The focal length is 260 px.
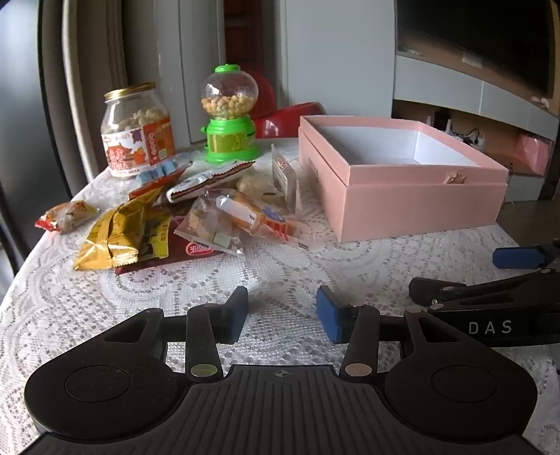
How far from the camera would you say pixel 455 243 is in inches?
8.01

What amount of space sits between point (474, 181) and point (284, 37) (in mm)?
856

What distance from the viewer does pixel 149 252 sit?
0.183 metres

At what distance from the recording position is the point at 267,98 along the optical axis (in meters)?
0.773

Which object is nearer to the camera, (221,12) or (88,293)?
(88,293)

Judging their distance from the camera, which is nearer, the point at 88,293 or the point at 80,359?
the point at 80,359

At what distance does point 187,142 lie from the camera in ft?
2.403

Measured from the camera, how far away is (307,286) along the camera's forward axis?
173 mm

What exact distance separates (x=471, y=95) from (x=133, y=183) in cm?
142.9

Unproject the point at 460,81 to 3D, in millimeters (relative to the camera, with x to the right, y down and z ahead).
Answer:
(847, -712, 864)

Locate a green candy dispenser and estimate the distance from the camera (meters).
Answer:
[229,116], 0.345 meters

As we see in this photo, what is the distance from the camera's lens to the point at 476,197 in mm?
201

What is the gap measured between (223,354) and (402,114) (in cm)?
150.5

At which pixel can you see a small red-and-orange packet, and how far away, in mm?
(67, 215), 235 mm

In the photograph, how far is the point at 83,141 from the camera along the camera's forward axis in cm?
45.0

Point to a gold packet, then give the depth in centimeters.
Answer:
[116, 235], 17.8 centimeters

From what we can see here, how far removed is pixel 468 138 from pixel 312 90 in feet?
4.154

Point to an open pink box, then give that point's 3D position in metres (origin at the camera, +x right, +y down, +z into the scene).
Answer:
(403, 175), at (0.094, -0.044, 0.184)

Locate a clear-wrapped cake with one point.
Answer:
(252, 217)

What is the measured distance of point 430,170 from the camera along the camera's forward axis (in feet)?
0.603

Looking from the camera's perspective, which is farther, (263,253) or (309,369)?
(263,253)

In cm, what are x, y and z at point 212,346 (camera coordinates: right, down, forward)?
(-2.1, 3.5, 7.2)
